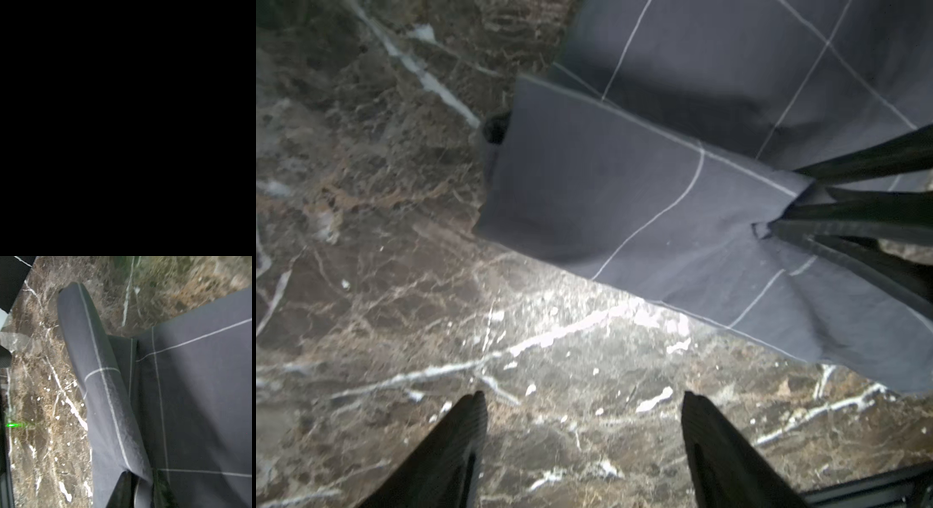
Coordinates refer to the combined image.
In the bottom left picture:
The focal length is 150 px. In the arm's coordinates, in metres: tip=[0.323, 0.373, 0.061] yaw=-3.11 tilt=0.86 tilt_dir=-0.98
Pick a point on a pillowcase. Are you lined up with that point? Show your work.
Pillowcase: pixel (228, 404)
Where the gripper would land, going straight down: (159, 465)
Error right in the image: about 0.052 m
Error up in the image: about 0.042 m
Image right, in the arm's axes = (cos(yaw), sin(yaw)) = (cos(-3.11), sin(-3.11)) = (-1.000, -0.032)
Image up, in the arm's axes = (-sin(yaw), cos(yaw)) = (0.032, -1.000)
Move = error right * image right + error up * image up = 0.052 * (-1.000, -0.032) + 0.042 * (0.032, -1.000) = (-0.051, -0.044) m
Goal = tip + move = (0.323, 0.373) + (-0.051, -0.044) = (0.272, 0.329) m
Length of the move = sqrt((-0.051)^2 + (-0.044)^2) = 0.067 m
Lined up (within 0.02 m)? 0.067 >= 0.02, so no
